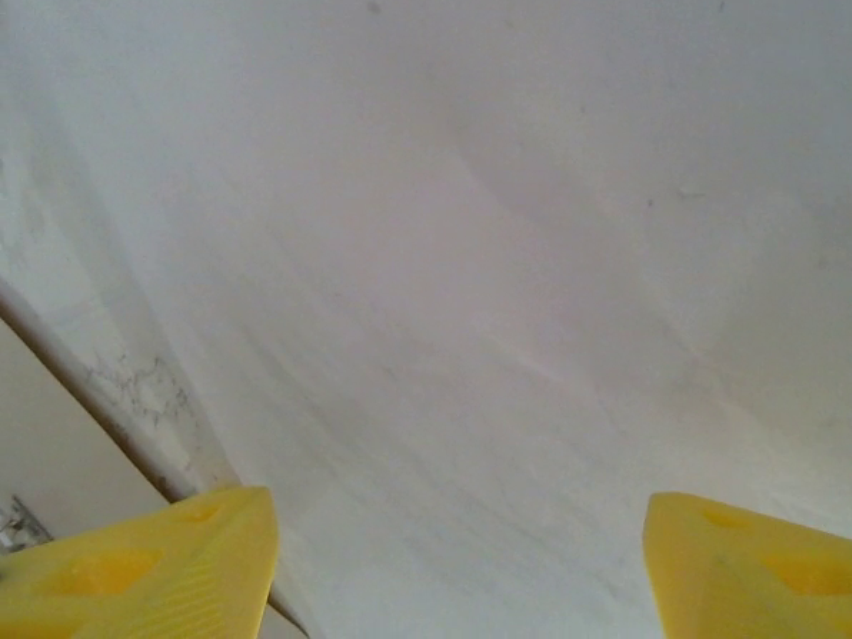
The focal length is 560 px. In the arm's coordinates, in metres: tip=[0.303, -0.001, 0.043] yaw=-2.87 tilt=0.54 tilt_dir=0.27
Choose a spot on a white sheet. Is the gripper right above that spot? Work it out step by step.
White sheet: pixel (509, 245)
Where the gripper would land: (545, 412)
Offset right in the picture ≈ -0.010 m
Offset up in the picture ≈ 0.036 m
Picture right, in the arm's axes = (cos(yaw), sin(yaw)) = (cos(-2.87), sin(-2.87)) = (-0.963, -0.268)
Picture up, in the arm's axes = (-sin(yaw), cos(yaw)) = (0.268, -0.963)
Move = offset right × picture right + offset up × picture up = -0.010 × (-0.963, -0.268) + 0.036 × (0.268, -0.963) = (0.019, -0.032) m
Goal = tip + move = (0.303, -0.001) + (0.019, -0.032) = (0.322, -0.033) m
Distance to move = √(0.019² + (-0.032)²) = 0.037 m
Lined up (within 0.02 m)? 0.037 ≥ 0.02, so no
